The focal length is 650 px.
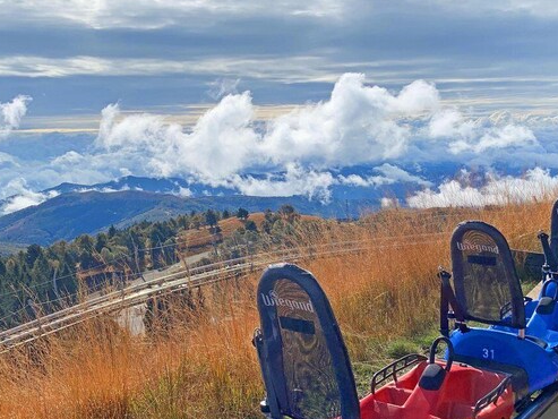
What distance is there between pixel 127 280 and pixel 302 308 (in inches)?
205

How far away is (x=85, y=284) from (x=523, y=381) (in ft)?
14.9

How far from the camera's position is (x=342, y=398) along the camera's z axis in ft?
10.1

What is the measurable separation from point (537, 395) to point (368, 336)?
310 cm

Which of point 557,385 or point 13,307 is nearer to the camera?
point 557,385

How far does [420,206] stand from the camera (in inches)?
435

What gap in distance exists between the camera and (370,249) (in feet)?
30.7

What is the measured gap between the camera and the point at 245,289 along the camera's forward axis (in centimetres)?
791

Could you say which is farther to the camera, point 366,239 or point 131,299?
point 366,239

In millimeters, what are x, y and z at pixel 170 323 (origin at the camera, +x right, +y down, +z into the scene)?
(-1198, 1261, 7291)

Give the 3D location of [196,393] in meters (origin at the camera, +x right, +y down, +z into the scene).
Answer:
(-0.75, 1.67, 5.95)

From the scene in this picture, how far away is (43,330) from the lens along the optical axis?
6.32m

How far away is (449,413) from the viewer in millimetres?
4521

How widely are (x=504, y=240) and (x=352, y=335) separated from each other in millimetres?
3281

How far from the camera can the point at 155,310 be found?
7621 millimetres

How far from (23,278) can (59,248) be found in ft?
21.5

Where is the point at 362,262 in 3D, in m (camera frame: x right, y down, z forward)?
(1.19, 0.75, 9.22)

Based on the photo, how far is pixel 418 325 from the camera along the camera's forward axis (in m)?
8.16

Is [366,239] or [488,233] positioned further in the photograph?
[366,239]

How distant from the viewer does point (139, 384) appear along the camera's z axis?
5852mm

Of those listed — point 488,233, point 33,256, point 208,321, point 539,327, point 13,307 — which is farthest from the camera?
point 33,256

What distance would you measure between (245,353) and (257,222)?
16427 millimetres

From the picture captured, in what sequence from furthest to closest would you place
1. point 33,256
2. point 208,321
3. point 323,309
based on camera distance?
point 33,256 → point 208,321 → point 323,309
